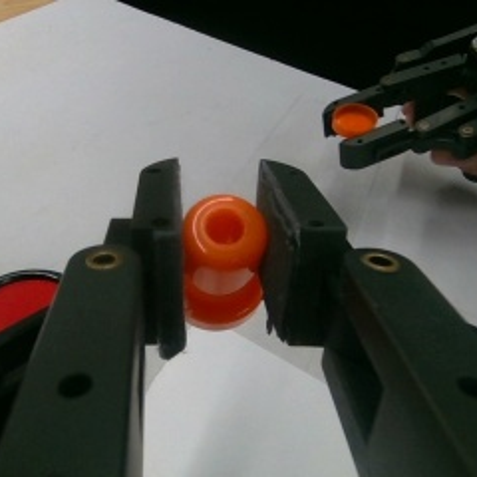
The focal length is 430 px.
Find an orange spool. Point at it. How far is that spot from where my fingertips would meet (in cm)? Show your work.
Where the fingertips would meet: pixel (208, 220), depth ≈ 10.8 cm
Orange spool: pixel (225, 233), depth ≈ 10.3 cm
Forward = object depth − fingertip depth = 10.3 − 10.8 = -0.5 cm
Right of the fingertips ≈ 0.4 cm
Down from the fingertips ≈ 0.3 cm
Straight-line distance = √(forward² + right² + down²) = √((-0.5)² + 0.4² + 0.3²) = 0.7 cm
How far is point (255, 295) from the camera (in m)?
0.105
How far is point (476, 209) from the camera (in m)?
0.339
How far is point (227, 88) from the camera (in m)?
0.408
